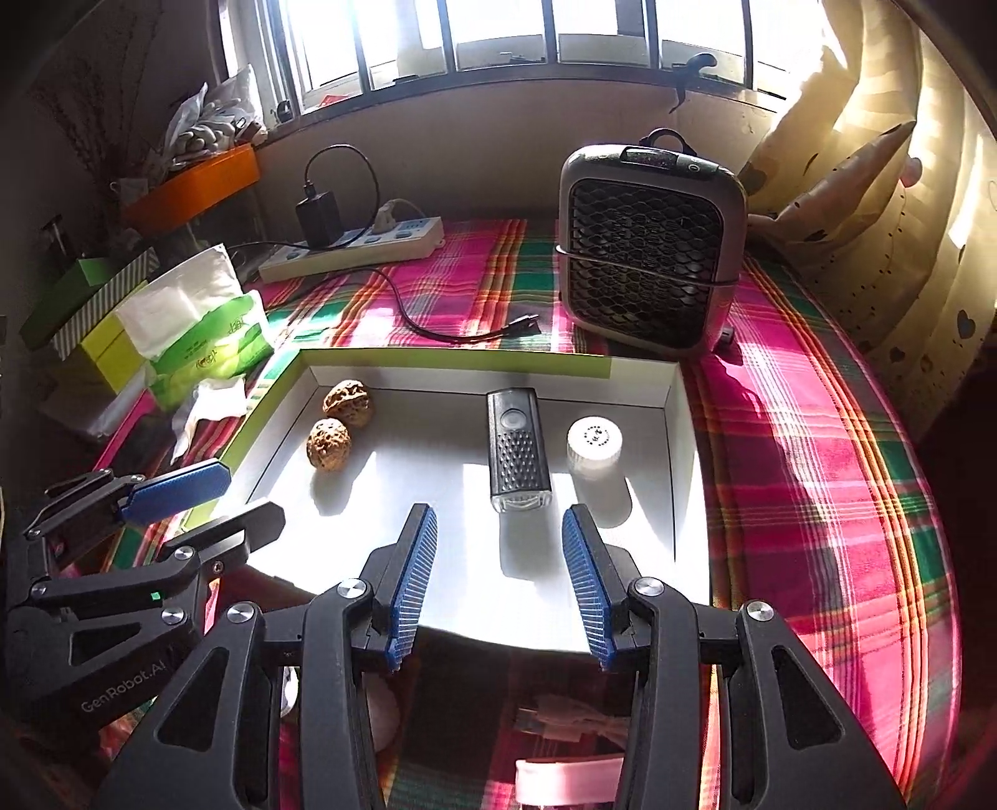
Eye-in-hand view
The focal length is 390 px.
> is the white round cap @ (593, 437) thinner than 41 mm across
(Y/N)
Y
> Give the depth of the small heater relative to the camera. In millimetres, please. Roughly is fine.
182 mm
